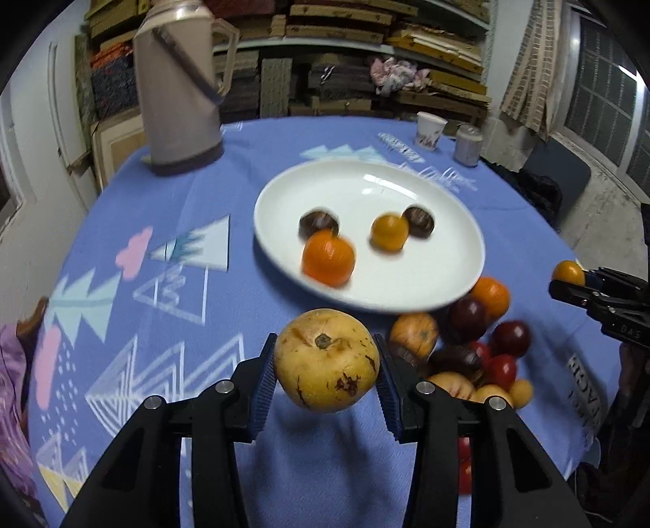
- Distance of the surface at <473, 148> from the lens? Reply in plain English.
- The depth is 17.5 inches.
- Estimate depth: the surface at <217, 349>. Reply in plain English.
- Looks like 7.2 inches.
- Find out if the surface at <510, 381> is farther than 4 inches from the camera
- yes
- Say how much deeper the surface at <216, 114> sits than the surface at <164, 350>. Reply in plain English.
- 7.3 inches, approximately.
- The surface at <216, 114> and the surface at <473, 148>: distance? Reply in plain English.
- 21.6 inches or so.
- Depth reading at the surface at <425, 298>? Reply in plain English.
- About 8.6 inches.
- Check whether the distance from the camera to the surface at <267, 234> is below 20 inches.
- yes
